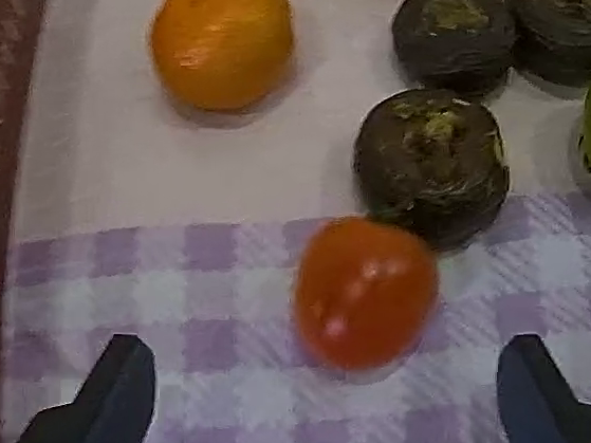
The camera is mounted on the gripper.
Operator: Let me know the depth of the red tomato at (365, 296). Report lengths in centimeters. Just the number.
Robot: 13.4
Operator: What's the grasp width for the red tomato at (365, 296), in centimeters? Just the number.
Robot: 2.9
